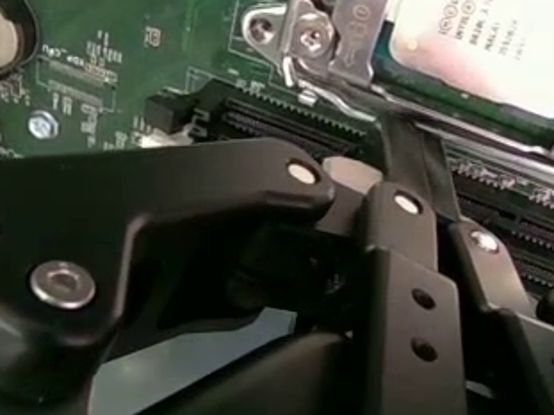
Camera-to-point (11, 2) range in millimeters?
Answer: 173 mm.
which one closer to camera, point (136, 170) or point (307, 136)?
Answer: Point (136, 170).
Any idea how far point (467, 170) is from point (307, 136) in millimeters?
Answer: 38 mm.
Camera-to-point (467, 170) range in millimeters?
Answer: 156 mm.
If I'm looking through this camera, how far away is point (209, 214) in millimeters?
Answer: 98 mm.
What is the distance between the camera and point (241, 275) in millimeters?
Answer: 112 mm.
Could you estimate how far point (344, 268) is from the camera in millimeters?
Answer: 112 mm.
